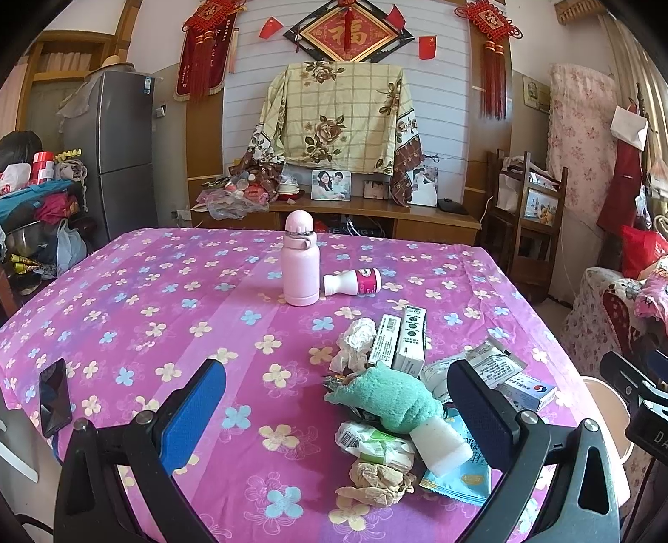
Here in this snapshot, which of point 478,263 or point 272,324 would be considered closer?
point 272,324

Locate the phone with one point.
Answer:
[55,397]

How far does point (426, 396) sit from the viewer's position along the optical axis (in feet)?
0.784

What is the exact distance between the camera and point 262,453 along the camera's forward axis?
21.6 centimetres

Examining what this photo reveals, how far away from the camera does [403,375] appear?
241 mm

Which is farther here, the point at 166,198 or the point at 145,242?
the point at 166,198

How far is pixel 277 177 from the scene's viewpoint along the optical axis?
154.7 cm

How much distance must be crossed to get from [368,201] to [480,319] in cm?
133.0

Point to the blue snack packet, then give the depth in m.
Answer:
(459, 476), 0.172 m

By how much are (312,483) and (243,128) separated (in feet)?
6.408

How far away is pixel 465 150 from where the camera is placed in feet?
5.001

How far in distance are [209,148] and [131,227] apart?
0.810m

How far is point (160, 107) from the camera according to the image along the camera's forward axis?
59.16 inches

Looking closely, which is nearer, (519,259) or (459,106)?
(519,259)

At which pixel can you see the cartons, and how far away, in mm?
(403, 344), 314 mm

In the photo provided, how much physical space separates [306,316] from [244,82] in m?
1.828

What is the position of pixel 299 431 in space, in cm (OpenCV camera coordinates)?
(-3.9, 17.5, 24.6)

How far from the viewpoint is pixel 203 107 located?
1502mm

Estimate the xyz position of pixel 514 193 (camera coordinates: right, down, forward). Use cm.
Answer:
(109.6, -49.4, 126.9)

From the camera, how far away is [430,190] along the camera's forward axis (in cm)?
164.8
